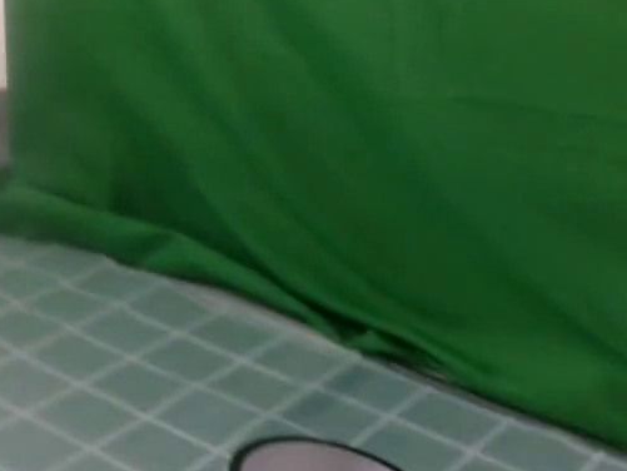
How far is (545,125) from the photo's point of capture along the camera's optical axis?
0.557 meters

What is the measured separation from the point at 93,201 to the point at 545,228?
12.20 inches

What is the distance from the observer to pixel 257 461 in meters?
0.382

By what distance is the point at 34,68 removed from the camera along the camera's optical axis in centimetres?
75.8

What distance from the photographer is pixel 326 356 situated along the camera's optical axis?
2.051 feet

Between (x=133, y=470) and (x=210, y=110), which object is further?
(x=210, y=110)

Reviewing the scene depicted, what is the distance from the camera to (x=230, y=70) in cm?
66.5

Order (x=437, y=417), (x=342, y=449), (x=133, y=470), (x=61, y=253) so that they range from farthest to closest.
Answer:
(x=61, y=253), (x=437, y=417), (x=133, y=470), (x=342, y=449)

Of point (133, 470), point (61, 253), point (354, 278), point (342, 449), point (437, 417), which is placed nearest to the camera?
point (342, 449)

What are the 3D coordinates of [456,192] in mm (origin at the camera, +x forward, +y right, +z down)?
(592, 74, -22)

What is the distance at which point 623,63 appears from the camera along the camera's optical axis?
1.737 ft

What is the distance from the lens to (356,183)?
62.9cm

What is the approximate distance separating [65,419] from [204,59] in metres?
0.235

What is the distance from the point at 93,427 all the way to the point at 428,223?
0.205 meters

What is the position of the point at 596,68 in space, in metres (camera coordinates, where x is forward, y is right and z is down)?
(0.536, 0.131, -0.077)

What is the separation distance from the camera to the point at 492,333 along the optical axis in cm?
60.2

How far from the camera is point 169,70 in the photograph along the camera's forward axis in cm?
69.4

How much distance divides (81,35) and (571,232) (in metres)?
0.347

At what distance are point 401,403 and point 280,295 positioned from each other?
118 mm

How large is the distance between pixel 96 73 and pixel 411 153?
238 mm

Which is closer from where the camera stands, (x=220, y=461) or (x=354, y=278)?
(x=220, y=461)

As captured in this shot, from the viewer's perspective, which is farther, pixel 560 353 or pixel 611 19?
pixel 560 353

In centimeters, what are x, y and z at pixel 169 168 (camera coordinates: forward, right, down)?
(71.0, -9.0, -4.2)
